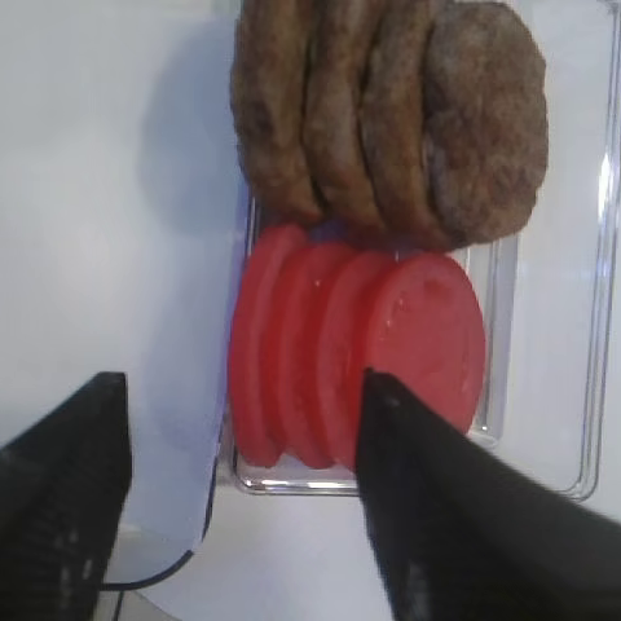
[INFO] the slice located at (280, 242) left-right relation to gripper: Right.
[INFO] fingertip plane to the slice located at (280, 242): 9.6 cm.
